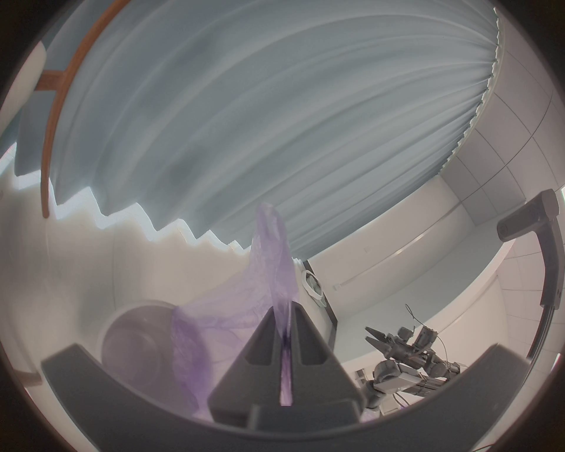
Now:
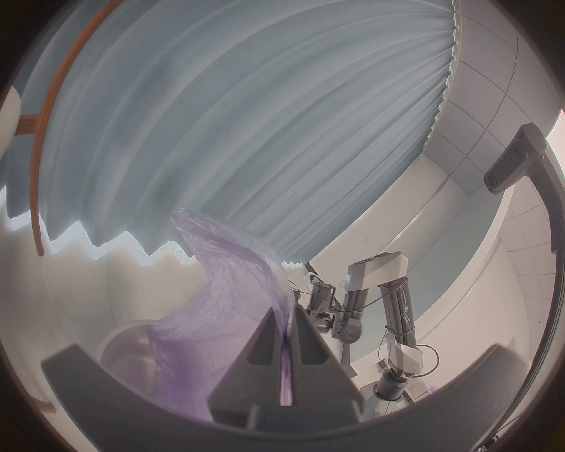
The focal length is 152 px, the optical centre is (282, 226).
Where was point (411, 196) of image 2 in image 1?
[419, 215]
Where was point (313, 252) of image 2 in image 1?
[313, 251]
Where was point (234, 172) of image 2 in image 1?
[257, 162]
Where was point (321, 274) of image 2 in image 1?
[317, 274]
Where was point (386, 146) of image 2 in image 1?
[406, 162]
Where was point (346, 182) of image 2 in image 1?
[361, 190]
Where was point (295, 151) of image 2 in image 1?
[321, 153]
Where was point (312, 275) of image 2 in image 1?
[308, 274]
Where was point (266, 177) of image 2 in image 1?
[288, 172]
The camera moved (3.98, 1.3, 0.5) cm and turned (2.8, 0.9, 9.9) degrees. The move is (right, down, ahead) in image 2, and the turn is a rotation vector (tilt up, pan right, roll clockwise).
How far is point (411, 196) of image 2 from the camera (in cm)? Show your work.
Same point in image 1: (419, 215)
Lens distortion: too large to triangulate
Depth: about 164.9 cm
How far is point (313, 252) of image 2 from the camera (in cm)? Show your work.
Same point in image 1: (313, 251)
Lens distortion: small
With the camera's turn undone = (313, 251) rotated by (-2.8, -0.9, -9.9) degrees = (315, 253)
Disparity in x = 315 - 313 = 2 px, too small to triangulate
Depth: about 182.1 cm
